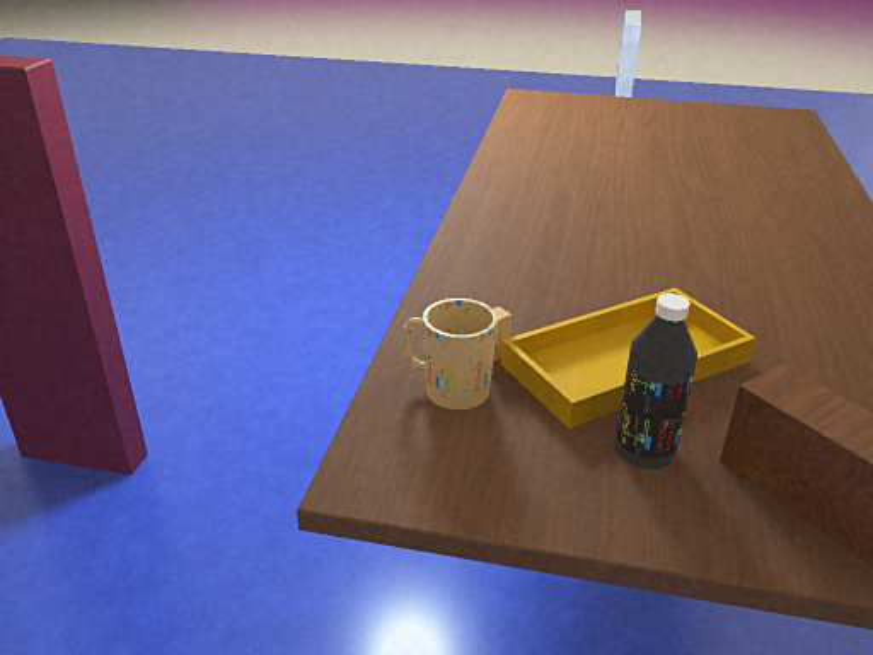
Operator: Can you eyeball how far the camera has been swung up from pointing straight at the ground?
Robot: 58°
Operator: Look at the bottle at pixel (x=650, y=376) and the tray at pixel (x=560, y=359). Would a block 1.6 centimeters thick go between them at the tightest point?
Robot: yes
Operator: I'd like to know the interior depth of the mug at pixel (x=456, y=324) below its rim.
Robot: 9.4 centimeters
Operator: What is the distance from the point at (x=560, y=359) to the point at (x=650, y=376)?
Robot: 22.1 centimeters
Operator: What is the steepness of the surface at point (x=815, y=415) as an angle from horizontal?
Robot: 0°
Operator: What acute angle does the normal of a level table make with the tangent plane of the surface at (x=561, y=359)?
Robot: 90°
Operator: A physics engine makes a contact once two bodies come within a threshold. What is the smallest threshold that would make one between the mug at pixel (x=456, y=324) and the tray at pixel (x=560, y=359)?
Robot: 3.5 centimeters
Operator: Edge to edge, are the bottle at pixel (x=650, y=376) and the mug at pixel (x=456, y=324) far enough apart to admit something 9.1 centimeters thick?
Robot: yes
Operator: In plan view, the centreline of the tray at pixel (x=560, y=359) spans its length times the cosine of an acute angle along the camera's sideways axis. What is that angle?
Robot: 29°
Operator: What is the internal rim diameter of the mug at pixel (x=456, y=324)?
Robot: 7.4 centimeters
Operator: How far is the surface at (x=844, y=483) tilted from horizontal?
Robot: 90°
